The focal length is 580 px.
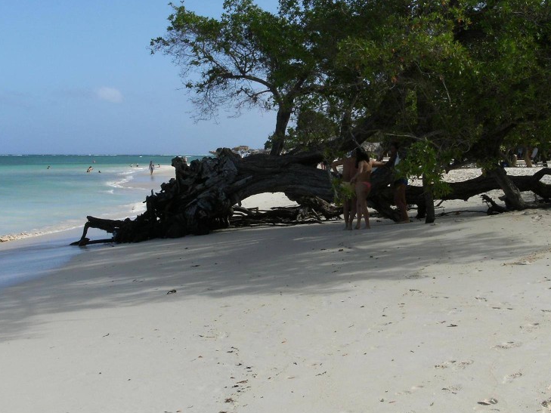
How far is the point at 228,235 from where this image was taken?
12120mm

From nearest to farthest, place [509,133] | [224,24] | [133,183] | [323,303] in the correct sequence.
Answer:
[323,303] → [509,133] → [224,24] → [133,183]

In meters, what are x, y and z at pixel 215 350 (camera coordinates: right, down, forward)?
(-0.47, 1.12, 4.54)

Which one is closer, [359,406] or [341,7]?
[359,406]

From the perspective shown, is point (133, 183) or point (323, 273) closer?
point (323, 273)

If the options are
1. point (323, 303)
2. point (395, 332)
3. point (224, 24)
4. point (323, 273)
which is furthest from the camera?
point (224, 24)

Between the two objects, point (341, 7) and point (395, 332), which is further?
point (341, 7)

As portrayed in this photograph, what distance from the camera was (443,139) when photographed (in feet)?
28.0

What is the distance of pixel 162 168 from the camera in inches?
2867

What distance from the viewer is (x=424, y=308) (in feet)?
16.9

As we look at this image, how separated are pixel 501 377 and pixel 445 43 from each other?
4.87 metres

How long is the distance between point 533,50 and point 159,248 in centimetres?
710

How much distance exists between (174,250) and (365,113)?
4264 millimetres

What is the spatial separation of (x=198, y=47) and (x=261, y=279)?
7.34 meters

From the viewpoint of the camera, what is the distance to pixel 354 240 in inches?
360

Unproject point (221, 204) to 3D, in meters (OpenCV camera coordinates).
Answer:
(-1.18, -0.05, 12.69)

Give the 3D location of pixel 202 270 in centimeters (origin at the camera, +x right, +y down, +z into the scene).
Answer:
(-99, 88, 792)

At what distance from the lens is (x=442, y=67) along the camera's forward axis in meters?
7.68

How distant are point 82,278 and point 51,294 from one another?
102 centimetres

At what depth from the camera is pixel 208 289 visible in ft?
21.9

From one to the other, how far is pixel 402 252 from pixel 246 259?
2268 millimetres

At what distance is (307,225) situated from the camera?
41.9ft

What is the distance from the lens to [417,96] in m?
9.31
